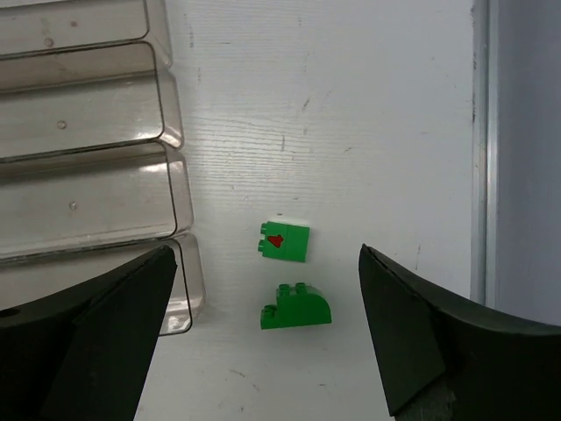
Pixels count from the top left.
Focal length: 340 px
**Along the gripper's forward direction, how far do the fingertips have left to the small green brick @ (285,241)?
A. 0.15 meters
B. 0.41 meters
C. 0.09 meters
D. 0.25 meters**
C. 0.09 meters

